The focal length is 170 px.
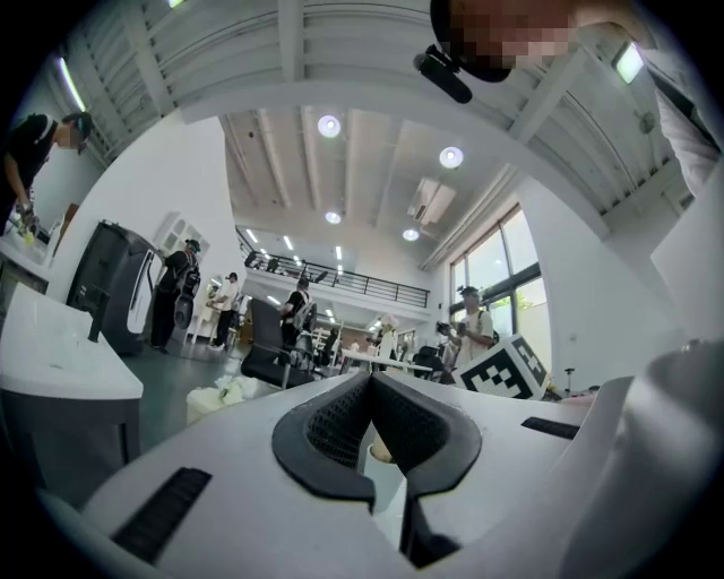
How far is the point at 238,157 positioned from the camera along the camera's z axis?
424.0 centimetres

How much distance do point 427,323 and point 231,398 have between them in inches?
243.42

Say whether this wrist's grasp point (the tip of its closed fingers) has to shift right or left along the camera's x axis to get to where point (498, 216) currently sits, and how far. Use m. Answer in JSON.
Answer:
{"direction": "right", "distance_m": 3.288}

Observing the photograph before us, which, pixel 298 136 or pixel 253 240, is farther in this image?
pixel 253 240

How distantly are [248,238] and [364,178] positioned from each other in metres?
5.992

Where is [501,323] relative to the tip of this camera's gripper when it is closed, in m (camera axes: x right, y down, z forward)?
(2.883, 0.712, 2.968)

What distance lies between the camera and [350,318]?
7.120m

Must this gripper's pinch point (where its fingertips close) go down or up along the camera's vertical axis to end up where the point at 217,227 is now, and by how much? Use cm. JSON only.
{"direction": "up", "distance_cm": 129.5}

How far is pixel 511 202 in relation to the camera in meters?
3.027

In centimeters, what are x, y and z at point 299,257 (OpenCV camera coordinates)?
(-296.3, -137.3, 720.2)

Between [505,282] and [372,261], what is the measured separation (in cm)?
452.0

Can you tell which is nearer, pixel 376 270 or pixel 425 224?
pixel 425 224

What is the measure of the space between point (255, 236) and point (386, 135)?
6886mm

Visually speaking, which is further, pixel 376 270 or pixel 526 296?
pixel 376 270

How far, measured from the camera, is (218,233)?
2.841 meters

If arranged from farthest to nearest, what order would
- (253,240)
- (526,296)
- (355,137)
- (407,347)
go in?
(253,240), (407,347), (355,137), (526,296)

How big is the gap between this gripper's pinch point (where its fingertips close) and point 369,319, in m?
6.966

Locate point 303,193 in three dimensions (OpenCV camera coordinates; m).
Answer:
(-2.531, -3.819, 6.185)

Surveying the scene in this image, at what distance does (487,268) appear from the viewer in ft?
12.892

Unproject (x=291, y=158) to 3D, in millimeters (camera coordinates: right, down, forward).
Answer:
(-2584, -4461, 4791)

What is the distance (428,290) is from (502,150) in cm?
506.5

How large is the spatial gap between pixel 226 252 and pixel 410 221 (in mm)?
5868

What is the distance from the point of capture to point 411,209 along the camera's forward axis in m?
4.886

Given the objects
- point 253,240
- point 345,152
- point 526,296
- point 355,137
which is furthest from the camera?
point 253,240

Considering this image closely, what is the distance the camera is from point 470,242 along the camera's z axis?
14.880ft

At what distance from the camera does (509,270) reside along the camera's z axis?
3.111 metres

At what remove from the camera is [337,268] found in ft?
23.343
